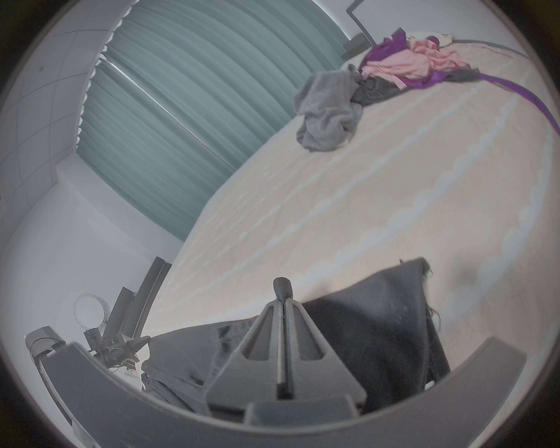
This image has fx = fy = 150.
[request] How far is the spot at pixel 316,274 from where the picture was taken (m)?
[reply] 0.133
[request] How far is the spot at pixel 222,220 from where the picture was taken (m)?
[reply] 0.491
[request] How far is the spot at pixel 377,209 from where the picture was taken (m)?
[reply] 0.125
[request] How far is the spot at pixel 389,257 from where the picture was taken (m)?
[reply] 0.095
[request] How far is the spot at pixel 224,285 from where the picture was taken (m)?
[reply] 0.233
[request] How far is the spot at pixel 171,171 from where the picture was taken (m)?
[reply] 1.498
